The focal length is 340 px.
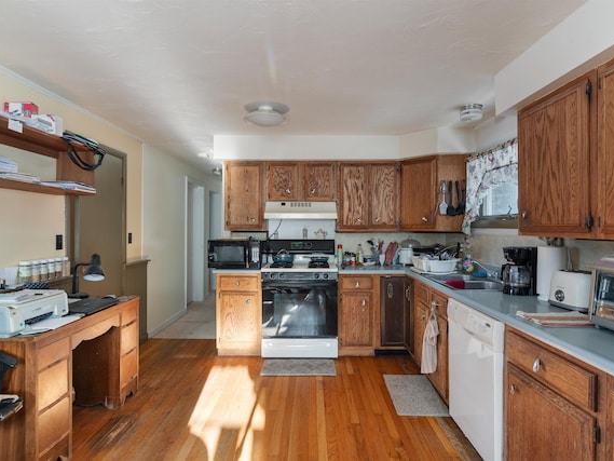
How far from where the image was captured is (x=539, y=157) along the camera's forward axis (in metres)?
1.88

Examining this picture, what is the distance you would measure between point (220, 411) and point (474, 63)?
291 centimetres

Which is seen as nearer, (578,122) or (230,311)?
(578,122)

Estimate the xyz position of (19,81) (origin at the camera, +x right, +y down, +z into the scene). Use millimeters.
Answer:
(-1941, -1006, 2301)

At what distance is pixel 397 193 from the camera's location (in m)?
3.80

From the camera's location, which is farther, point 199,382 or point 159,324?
point 159,324

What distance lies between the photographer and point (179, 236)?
16.6 feet

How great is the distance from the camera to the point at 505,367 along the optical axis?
1720 mm

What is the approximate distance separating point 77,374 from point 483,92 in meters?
3.68

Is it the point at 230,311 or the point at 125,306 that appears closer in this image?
the point at 125,306

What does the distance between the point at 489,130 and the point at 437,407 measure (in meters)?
2.45

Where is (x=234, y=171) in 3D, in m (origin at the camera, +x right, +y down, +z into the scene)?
(-0.81, -0.67, 3.81)

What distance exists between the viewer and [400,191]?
3800mm

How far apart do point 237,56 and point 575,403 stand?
233 centimetres

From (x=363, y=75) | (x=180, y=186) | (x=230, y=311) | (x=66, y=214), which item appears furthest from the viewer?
(x=180, y=186)

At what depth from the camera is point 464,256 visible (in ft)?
11.6

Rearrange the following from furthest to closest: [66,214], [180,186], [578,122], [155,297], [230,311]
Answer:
[180,186] > [155,297] > [230,311] > [66,214] > [578,122]

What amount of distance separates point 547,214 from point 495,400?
3.34 ft

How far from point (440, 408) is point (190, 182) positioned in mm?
4667

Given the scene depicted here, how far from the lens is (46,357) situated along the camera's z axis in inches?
68.7

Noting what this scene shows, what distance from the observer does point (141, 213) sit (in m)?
3.99

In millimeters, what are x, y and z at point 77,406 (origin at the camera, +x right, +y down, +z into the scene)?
(-1698, 1300, 2510)

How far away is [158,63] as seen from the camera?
209 centimetres
